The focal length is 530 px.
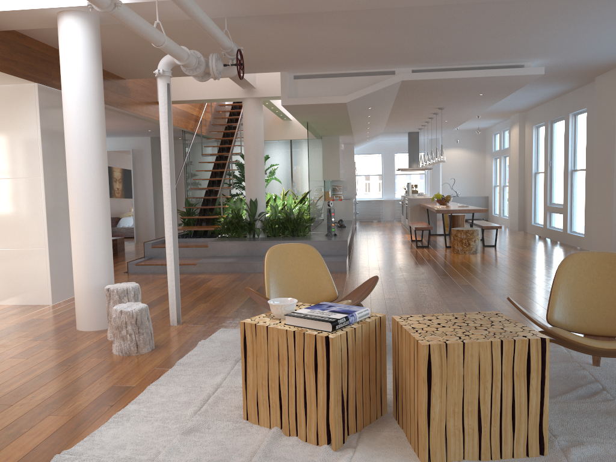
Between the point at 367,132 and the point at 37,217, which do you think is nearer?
the point at 37,217

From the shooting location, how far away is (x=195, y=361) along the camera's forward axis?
361 centimetres

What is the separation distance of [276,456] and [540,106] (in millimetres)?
10621

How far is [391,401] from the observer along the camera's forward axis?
287 cm

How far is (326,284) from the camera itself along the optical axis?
13.0 feet

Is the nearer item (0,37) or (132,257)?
(0,37)

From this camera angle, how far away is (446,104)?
9.29 metres

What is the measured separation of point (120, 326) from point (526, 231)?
1049 centimetres

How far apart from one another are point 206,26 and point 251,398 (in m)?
2.75

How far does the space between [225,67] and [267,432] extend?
3.51 metres

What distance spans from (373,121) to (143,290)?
20.5ft

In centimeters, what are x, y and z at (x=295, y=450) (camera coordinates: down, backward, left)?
(98, -237, 5)

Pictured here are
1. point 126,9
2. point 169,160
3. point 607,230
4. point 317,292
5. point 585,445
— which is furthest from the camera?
point 607,230

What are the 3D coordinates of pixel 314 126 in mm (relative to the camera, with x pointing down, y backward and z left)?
(-1934, -9827, -127)

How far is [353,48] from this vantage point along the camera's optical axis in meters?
6.02

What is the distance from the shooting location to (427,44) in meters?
5.92

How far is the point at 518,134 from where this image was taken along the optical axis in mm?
12159

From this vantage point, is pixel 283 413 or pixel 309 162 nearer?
pixel 283 413

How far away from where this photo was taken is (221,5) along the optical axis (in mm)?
4264

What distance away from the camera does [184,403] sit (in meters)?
2.92

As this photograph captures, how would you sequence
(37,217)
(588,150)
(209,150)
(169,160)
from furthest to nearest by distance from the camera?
1. (209,150)
2. (588,150)
3. (37,217)
4. (169,160)

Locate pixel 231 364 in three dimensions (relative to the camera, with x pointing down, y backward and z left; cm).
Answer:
(88, -349, 50)

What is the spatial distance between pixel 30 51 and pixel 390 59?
4.01 meters
